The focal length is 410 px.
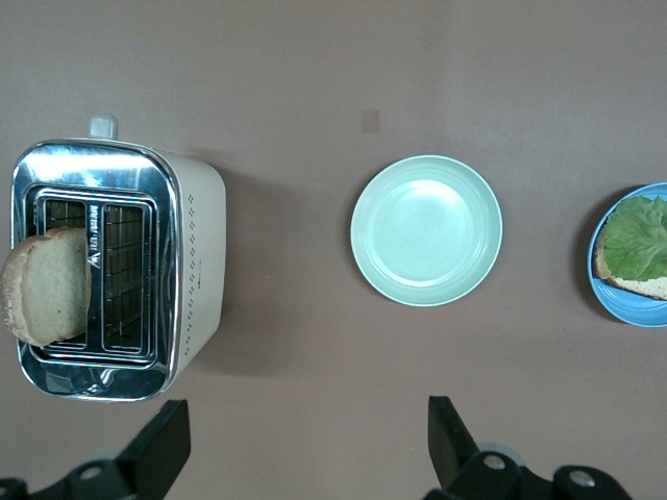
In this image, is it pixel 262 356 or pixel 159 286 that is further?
pixel 262 356

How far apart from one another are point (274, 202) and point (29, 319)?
0.974ft

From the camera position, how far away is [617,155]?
0.540m

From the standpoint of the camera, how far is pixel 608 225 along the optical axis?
1.728 ft

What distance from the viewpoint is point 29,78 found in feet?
1.678

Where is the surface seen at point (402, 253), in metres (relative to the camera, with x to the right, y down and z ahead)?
(0.089, -0.001, 0.546)

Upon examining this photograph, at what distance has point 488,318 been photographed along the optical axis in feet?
1.870

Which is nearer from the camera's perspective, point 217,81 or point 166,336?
point 166,336

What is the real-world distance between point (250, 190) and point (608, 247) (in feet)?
1.571

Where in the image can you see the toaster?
(199, 251)

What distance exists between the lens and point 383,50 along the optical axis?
0.514m

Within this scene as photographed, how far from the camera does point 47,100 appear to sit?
51.6cm

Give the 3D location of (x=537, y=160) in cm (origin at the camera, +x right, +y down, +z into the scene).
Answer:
(26.9, -12.6, 53.9)

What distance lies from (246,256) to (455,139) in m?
0.322

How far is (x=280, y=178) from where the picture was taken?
1.761 ft

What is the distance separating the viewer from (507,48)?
51.7 centimetres

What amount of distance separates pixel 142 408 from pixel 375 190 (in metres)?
0.458

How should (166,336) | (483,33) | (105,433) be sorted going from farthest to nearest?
1. (105,433)
2. (483,33)
3. (166,336)
